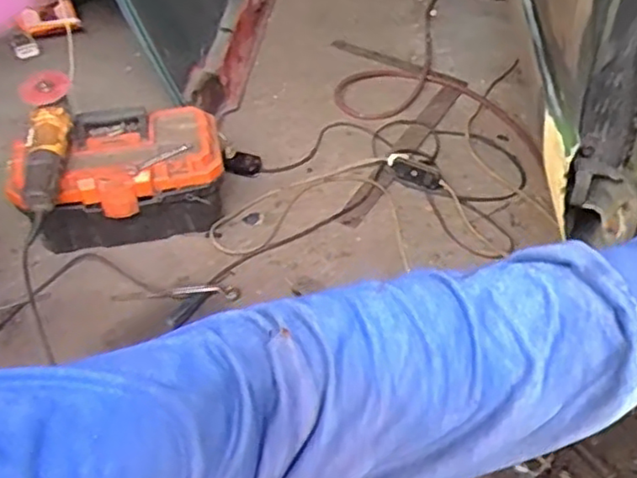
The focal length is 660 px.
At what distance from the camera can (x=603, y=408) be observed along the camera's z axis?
324mm

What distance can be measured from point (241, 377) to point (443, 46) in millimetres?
1678

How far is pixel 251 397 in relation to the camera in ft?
1.036

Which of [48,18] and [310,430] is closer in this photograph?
[310,430]

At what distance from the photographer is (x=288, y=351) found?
31.9cm

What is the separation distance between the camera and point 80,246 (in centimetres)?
129.0

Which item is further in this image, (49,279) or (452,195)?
(452,195)

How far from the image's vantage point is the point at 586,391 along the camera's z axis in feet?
1.088

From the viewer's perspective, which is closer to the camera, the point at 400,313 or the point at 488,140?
the point at 400,313

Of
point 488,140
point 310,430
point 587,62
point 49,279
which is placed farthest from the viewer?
point 488,140

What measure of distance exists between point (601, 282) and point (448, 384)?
9.0cm

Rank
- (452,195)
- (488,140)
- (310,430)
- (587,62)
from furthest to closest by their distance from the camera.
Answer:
(488,140)
(452,195)
(587,62)
(310,430)

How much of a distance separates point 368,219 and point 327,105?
0.364m

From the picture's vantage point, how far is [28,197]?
1082 mm

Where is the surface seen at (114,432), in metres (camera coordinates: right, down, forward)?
(-0.086, 0.081, 0.277)

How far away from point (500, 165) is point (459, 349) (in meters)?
1.242

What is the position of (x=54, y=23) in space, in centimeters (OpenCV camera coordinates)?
(-66.7, -54.3, 167.5)

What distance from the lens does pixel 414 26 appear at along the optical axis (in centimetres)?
188.3

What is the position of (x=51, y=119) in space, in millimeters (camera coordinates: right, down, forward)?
(-461, -206, 1146)

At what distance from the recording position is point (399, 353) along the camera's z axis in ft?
1.049

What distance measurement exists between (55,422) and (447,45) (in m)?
1.759

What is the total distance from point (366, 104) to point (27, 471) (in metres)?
1.463

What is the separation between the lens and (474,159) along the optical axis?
1.497 meters
